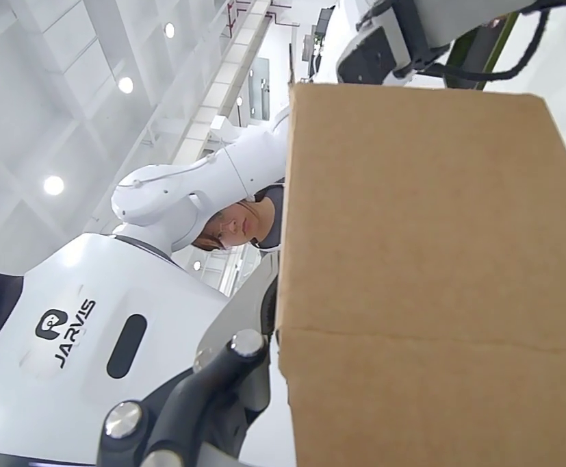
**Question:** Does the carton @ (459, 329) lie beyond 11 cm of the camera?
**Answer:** No

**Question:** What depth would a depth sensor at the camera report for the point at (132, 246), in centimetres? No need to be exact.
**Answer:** 44 cm

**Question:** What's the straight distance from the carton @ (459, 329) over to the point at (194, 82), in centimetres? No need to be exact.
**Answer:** 740 cm

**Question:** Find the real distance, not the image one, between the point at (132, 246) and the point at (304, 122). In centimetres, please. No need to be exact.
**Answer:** 40 cm

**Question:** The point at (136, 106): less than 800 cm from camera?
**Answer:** Yes

